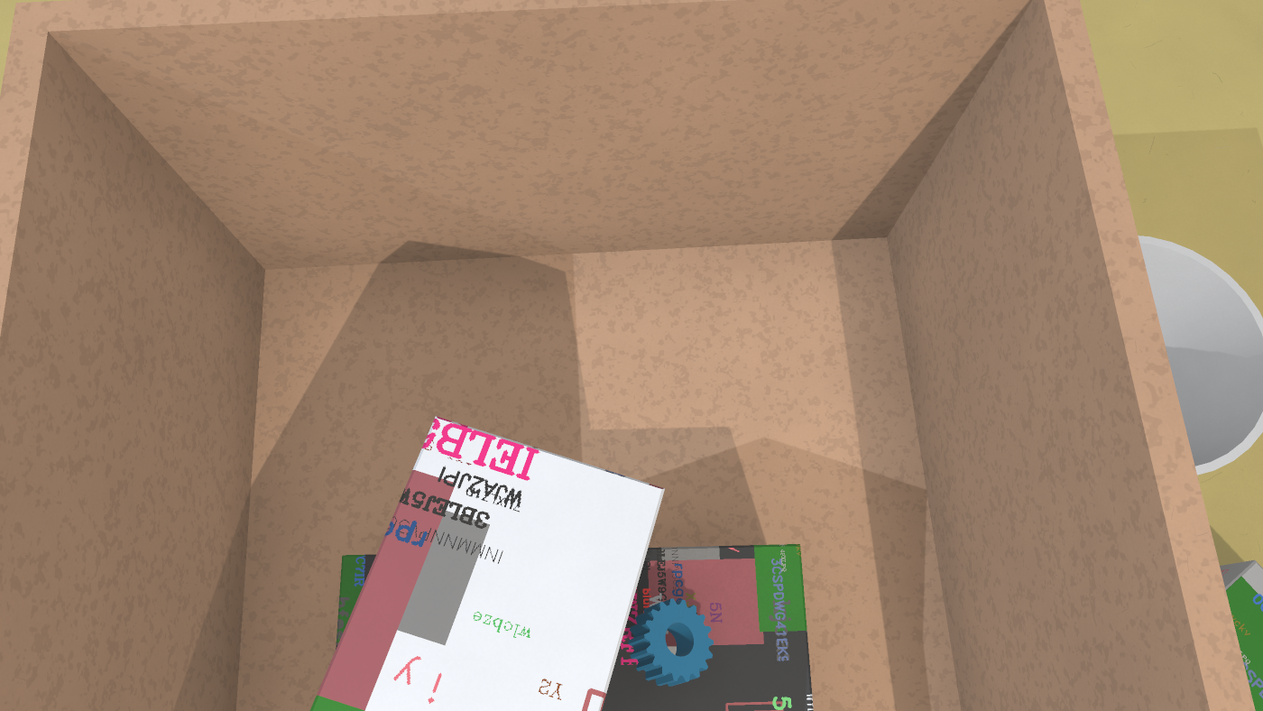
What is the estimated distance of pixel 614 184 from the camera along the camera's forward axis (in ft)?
1.201

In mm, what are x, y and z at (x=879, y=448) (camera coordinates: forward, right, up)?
(398, 104, -39)

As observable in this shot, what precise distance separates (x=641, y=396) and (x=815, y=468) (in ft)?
0.258

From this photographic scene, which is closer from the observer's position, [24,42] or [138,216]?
[24,42]

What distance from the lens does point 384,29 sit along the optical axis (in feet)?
0.888

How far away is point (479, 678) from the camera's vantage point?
9.31 inches

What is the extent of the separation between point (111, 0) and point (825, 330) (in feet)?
0.948

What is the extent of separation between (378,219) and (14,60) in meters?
0.142

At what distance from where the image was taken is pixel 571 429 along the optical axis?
15.74 inches

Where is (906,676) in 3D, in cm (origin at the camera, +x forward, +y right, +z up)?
(37.0, 10.8, -12.6)

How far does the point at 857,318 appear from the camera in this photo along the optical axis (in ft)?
1.366

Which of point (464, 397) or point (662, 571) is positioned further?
point (464, 397)

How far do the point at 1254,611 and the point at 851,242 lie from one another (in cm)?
21.2

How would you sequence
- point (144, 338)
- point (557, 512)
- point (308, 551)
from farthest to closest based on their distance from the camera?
point (308, 551)
point (144, 338)
point (557, 512)

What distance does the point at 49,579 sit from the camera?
0.250m

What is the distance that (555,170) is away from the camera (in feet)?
1.159

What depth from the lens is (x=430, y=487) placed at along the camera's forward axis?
25.7 centimetres

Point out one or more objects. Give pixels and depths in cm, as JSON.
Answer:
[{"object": "gear", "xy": [684, 635], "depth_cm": 30.4}]
